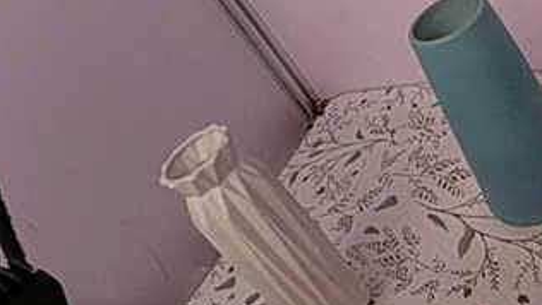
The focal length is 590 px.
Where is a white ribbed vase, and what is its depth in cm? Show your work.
Pixel: (242, 209)
Opposite edges: (235, 266), (302, 207)
Apparent size = √((302 − 235)² + (266 − 207)²) = 89 px
Physical size ≈ 7.6 cm
Distance = focal length × physical size / apparent size = 590 × 7.6 / 89 = 50.4 cm
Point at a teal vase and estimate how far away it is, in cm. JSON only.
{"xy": [508, 132], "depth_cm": 42.8}
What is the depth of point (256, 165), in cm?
47.7
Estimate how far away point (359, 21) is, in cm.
77.4
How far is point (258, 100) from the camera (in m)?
0.922
